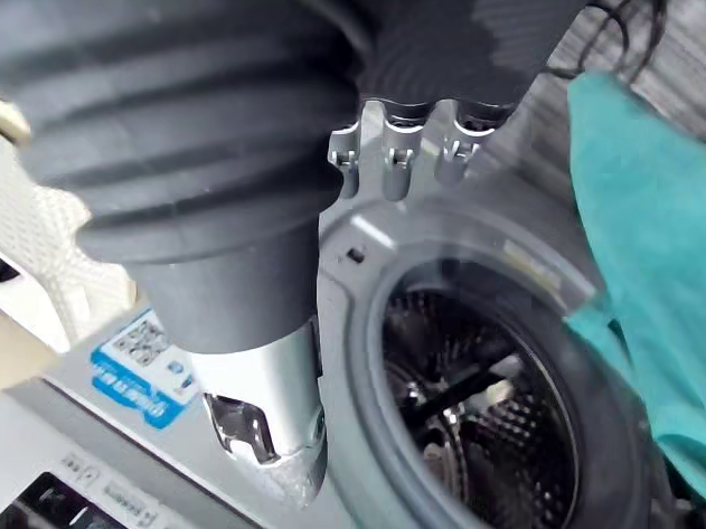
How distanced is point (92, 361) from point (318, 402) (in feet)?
0.677

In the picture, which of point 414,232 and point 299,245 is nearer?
point 299,245

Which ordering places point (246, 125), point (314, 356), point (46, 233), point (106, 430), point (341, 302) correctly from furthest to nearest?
point (46, 233) → point (341, 302) → point (106, 430) → point (314, 356) → point (246, 125)

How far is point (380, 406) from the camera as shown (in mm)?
261

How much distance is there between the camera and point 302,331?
0.067 m

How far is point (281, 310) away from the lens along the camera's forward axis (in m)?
0.062

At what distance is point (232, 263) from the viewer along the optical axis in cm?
5.5

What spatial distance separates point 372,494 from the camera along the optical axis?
0.731ft

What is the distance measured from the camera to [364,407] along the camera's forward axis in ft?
0.844

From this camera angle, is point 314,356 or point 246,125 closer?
point 246,125

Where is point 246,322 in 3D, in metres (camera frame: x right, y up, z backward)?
(-0.019, -0.010, -0.060)

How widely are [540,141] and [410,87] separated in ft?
1.994

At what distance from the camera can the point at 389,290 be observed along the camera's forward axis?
340 millimetres

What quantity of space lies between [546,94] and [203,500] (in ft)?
2.150

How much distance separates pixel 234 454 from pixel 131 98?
0.062 m

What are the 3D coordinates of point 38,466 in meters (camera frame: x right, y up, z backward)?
(-0.162, -0.104, -0.163)

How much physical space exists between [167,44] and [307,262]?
0.037 m

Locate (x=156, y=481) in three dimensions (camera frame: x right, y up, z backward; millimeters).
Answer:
(-109, -120, -179)

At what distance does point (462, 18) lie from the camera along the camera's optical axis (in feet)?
0.207

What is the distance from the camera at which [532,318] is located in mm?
466

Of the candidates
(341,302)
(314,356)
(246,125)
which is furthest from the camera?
(341,302)

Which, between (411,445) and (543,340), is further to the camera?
(543,340)
